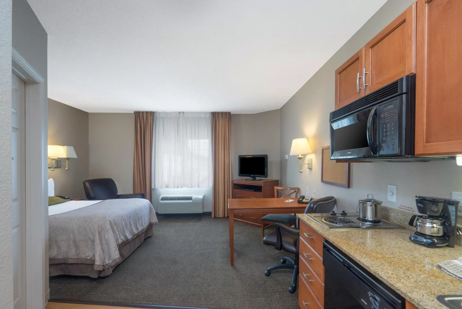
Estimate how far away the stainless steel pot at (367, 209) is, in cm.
156.5
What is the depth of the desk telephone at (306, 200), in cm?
283.0
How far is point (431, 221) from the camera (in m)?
1.129
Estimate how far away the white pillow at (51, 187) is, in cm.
357.8
